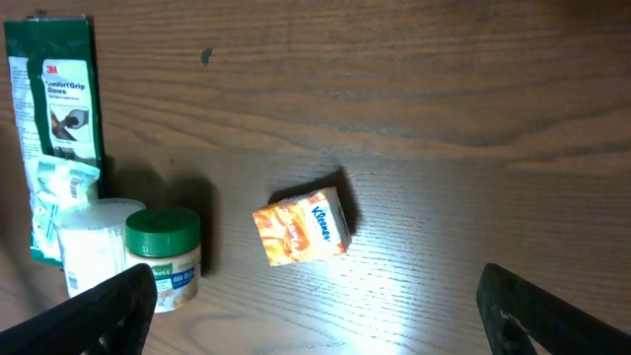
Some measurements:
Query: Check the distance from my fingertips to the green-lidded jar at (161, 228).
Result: 23.2 centimeters.
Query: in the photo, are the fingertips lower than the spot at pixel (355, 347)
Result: No.
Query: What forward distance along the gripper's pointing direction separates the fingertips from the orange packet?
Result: 14.5 centimeters.
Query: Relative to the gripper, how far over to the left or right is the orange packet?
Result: Left by 1.0 centimeters.
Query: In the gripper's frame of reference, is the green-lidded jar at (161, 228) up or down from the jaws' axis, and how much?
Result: Down by 8.9 centimeters.
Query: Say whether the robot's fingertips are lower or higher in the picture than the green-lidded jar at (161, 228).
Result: Lower.
